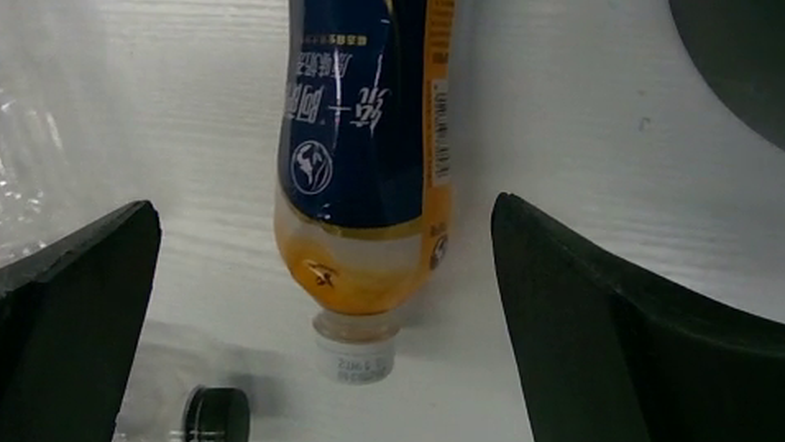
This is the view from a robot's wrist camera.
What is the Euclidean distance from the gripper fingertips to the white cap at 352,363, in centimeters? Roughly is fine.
~10 centimeters
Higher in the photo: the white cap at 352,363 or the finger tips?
the finger tips
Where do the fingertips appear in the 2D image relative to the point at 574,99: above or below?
below
